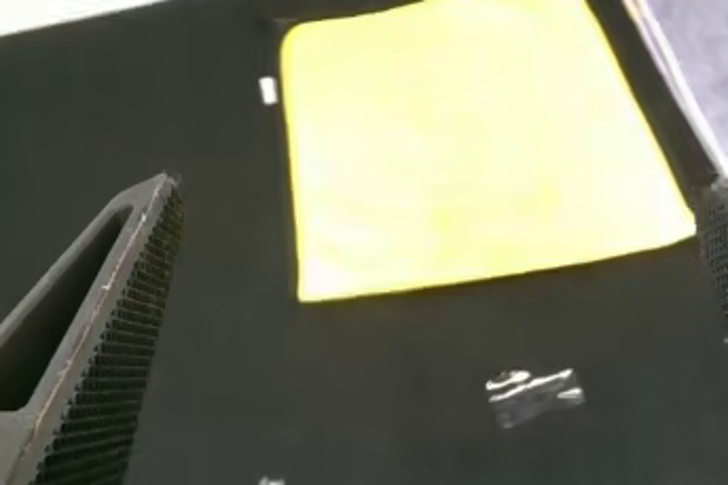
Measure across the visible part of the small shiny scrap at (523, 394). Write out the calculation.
Physical size ~ 6.1 cm
Endpoints: (490, 406), (577, 377)
Size in the image = sqrt((577 - 490)**2 + (406 - 377)**2) = 92 px
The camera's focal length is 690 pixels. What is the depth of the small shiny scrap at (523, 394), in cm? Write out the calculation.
Distance = focal length * physical size / size in the image = 690 * 6.1 / 92 = 45.8 cm
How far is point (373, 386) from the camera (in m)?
0.457
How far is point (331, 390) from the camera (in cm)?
45.8
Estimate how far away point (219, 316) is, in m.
0.490
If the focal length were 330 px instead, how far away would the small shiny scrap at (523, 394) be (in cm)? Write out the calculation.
Distance = focal length * physical size / size in the image = 330 * 6.1 / 92 = 21.9 cm
